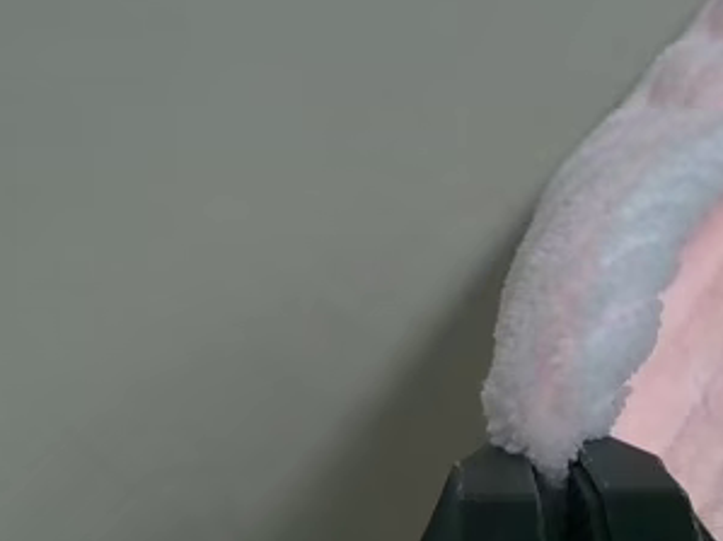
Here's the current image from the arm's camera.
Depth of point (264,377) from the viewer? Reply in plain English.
Point (264,377) sits about 20.5 cm away.
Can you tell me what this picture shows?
A close-up of a dark gripper at the edge of a fluffy pink and whitish-blue fabric, with a plain grey surface filling the rest of the view.
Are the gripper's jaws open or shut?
They look shut, or very nearly so.
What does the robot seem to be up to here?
It seems to be handling a soft piece of fabric, perhaps to move or fold it.
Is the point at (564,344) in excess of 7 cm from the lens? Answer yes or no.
yes
